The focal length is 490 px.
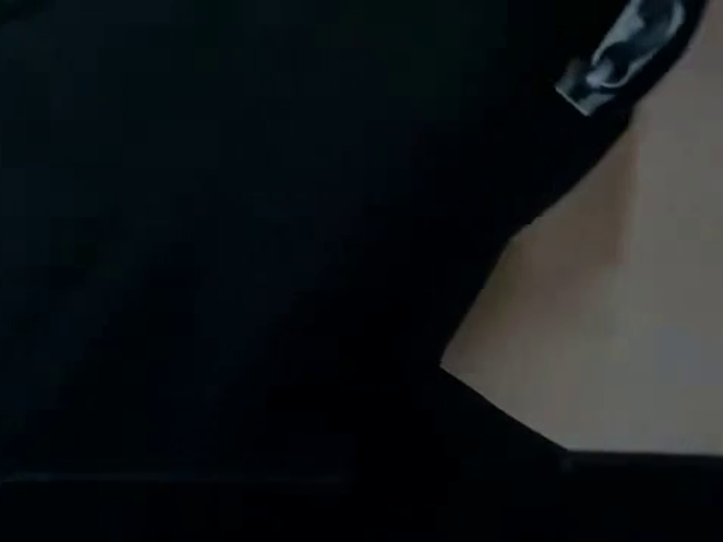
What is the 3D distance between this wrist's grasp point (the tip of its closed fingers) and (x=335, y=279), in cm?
3.5

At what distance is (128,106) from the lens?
0.504 feet

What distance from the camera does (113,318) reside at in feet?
0.421

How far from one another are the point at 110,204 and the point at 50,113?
0.042 meters

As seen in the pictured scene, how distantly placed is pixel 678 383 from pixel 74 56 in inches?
8.30

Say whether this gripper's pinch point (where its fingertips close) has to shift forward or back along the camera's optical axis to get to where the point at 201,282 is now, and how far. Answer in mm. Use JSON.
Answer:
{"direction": "forward", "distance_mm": 25}

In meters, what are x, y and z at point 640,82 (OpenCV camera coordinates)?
(0.098, -0.067, 0.182)

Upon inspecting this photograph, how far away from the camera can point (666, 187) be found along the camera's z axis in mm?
165

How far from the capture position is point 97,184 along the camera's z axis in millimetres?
142

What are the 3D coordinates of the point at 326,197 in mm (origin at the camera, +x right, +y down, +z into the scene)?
(-11, -22, 148)

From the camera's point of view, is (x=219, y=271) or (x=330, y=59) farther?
(x=330, y=59)

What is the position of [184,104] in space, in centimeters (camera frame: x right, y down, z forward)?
(-5.8, -5.5, 15.6)

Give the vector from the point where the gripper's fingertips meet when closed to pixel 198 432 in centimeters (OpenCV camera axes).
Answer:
(-4.2, 2.1, 1.1)

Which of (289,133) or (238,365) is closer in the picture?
(238,365)

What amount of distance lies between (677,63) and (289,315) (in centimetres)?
16.8

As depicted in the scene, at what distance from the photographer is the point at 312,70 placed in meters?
0.164

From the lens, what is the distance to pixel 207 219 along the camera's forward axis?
0.142m

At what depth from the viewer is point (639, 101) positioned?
179mm

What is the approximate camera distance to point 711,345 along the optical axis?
14.1cm

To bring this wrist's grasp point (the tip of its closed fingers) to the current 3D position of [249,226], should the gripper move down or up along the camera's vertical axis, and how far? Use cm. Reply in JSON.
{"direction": "up", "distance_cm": 3.3}

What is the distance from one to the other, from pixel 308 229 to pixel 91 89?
89mm

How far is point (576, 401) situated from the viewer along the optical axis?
0.438 ft

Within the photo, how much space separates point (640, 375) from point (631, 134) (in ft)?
0.277
